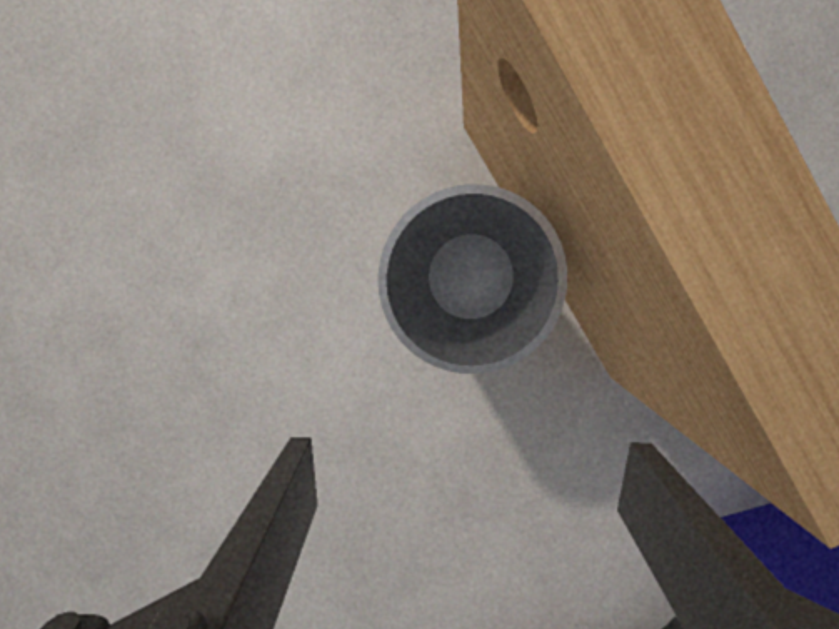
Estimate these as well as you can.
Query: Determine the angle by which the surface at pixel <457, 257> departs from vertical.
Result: 90 deg
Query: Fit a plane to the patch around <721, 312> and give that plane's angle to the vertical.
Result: 90 deg
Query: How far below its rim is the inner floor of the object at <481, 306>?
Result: 9.8 centimeters
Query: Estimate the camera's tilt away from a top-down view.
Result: 9 deg
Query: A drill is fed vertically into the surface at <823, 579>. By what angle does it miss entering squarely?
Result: 90 deg
